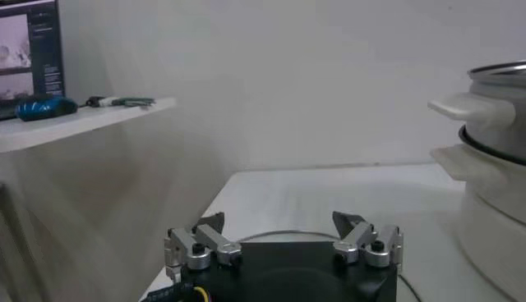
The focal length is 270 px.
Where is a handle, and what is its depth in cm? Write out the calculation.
Location: (468, 107)
Endpoints: (432, 101), (515, 118)
Size in the image = √((515 - 432)² + (118 - 101)²) = 85 px
Real size ≈ 8.1 cm
Depth = focal length · real size / size in the image = 270 · 8.1 / 85 = 25.7 cm
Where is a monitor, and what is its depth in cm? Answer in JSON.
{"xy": [31, 74], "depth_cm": 63.8}
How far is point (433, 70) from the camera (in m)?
0.56
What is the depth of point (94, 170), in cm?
81.3
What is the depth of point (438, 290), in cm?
28.9
